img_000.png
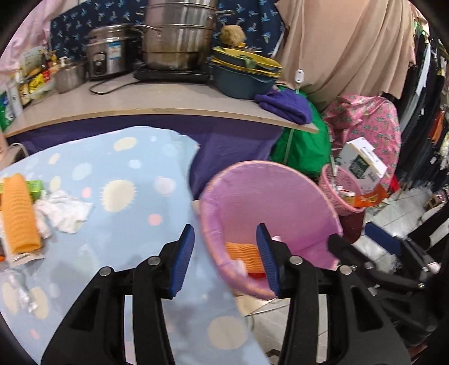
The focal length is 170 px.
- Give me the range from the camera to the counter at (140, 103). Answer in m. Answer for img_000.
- The range from the camera to the counter at (140, 103) is 0.387 m.
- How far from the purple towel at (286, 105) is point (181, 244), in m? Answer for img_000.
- From point (181, 244) to the purple towel at (286, 105) it is 0.489 m.
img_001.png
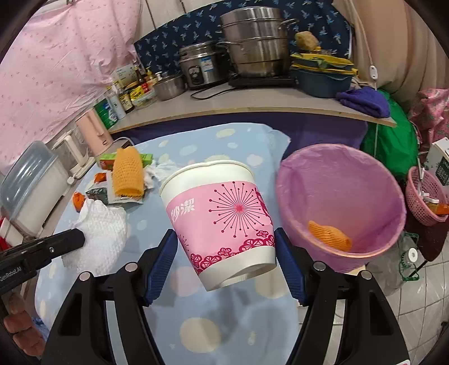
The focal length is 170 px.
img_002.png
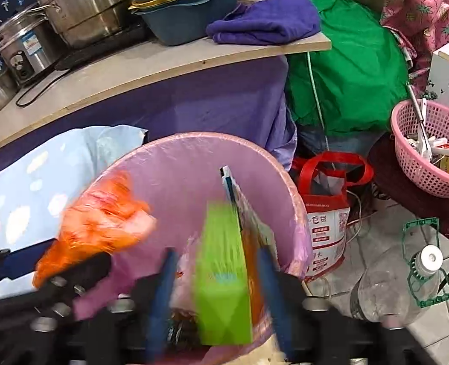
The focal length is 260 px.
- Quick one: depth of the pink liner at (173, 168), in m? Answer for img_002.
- Relative to the camera, the pink liner at (173, 168) sits at a depth of 0.312 m.
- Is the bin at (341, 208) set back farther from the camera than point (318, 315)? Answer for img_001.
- Yes.
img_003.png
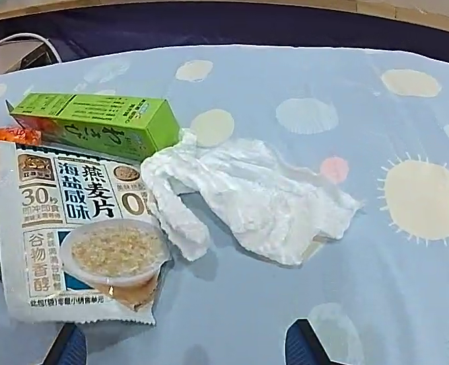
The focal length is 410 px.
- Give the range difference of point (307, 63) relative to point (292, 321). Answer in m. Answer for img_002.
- The front-to-back separation from point (292, 321) back to point (307, 63) is 0.452 m.
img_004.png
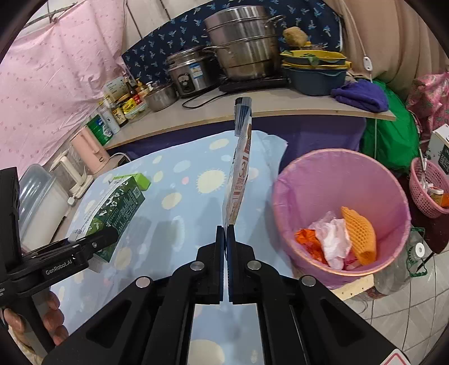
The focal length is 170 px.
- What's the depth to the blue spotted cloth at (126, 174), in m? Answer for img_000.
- From where the picture was taken, the blue spotted cloth at (126, 174) is about 0.268 m away.
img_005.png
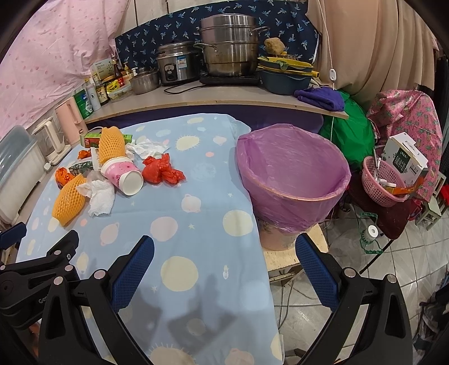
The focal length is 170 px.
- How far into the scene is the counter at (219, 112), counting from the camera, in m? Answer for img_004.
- The z-distance from the camera to the counter at (219, 112) is 0.538 m.
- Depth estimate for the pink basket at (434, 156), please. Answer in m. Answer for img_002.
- Seen from the camera, the pink basket at (434, 156) lies at a depth of 0.462 m.
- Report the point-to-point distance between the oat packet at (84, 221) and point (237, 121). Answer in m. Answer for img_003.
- The 3D distance between the oat packet at (84, 221) and point (237, 121) comes to 0.143 m.
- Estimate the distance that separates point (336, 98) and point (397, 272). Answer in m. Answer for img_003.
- Straight-line distance, point (336, 98) to point (397, 272): 0.157 m.
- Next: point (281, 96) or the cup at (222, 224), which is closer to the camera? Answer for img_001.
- Of point (281, 96) and the cup at (222, 224), nearest the camera position is the cup at (222, 224).
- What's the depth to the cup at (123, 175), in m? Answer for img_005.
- The camera is separated from the cup at (123, 175) by 0.283 m.
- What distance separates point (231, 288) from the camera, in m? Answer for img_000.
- In camera coordinates, point (231, 288) has a depth of 0.200 m.
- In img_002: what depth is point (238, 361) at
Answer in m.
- The distance between the lens and point (238, 361) is 0.346 m.
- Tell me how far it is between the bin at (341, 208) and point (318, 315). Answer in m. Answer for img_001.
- The distance separating the bin at (341, 208) and point (318, 315) is roughly 0.370 m.
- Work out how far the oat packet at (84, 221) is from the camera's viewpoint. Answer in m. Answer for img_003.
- In camera coordinates, the oat packet at (84, 221) has a depth of 0.207 m.
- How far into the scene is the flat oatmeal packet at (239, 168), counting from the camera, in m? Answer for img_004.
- The range from the camera to the flat oatmeal packet at (239, 168) is 0.118 m.
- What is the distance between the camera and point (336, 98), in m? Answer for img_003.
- Point (336, 98) lies at roughly 0.312 m from the camera.
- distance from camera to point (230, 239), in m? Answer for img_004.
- Point (230, 239) lies at roughly 0.102 m from the camera.
